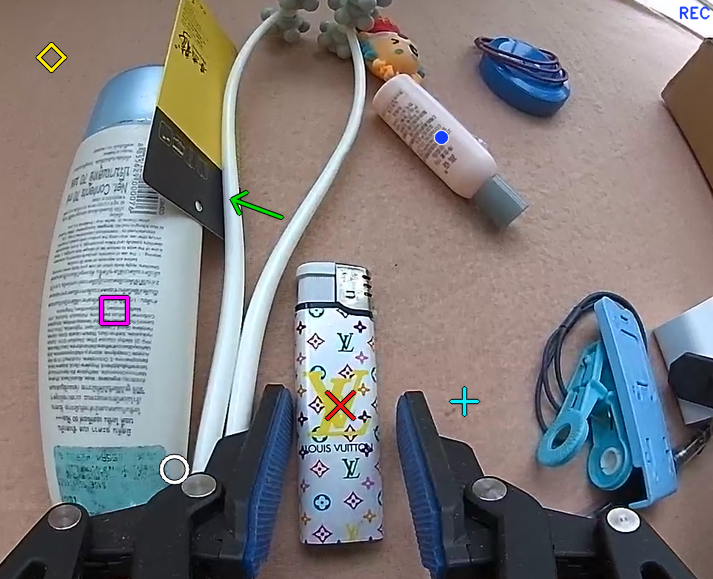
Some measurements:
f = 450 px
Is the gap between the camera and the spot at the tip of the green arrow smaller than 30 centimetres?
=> Yes.
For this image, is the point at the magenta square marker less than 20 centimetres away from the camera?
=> Yes.
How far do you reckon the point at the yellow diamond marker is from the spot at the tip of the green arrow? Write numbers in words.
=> Thirteen centimetres.
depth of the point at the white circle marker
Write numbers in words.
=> Ten centimetres.
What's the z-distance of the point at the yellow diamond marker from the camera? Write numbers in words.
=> Sixteen centimetres.
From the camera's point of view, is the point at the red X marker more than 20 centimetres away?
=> No.
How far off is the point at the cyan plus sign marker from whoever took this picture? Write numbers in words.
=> Fourteen centimetres.
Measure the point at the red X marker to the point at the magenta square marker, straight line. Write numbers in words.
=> Six centimetres.
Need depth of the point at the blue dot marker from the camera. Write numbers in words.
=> Sixteen centimetres.
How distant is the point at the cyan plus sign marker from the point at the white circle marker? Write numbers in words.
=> Nine centimetres.
